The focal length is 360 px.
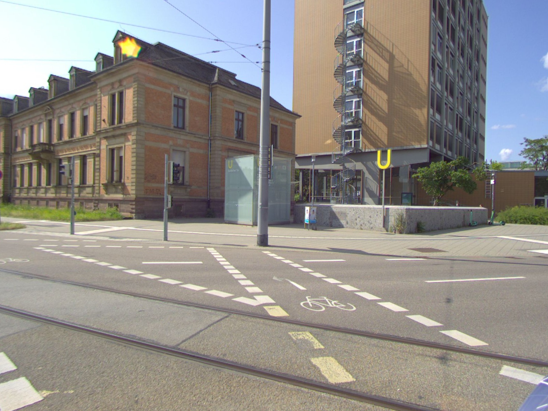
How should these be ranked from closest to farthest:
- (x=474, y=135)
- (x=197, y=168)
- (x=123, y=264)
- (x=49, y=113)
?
(x=123, y=264) < (x=197, y=168) < (x=49, y=113) < (x=474, y=135)

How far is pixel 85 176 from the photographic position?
107 ft

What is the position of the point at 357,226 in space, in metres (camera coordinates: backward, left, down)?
(-21.68, -4.91, 1.21)

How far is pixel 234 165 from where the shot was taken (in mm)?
23276

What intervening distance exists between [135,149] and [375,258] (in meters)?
19.7

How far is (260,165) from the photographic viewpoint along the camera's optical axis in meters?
13.9

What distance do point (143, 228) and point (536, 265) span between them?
52.3ft

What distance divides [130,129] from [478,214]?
26032mm

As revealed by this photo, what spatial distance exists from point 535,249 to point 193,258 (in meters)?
13.7

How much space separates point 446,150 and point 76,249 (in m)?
47.8

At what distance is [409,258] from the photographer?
11.5 metres

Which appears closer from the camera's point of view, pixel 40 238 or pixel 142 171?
pixel 40 238

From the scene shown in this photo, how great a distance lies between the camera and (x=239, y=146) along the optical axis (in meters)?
32.4

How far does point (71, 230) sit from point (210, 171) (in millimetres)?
15490

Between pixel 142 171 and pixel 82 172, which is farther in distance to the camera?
pixel 82 172

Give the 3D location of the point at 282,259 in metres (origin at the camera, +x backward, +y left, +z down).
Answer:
(-10.27, -0.23, 1.46)

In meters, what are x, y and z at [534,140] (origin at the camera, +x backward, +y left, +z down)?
(-77.88, -54.23, -13.07)

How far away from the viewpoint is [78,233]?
629 inches

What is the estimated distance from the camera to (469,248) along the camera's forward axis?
1462 cm

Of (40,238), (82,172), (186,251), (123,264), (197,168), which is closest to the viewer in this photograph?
(123,264)

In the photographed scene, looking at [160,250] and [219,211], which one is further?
[219,211]

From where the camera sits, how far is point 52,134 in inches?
1414

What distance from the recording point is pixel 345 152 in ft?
140
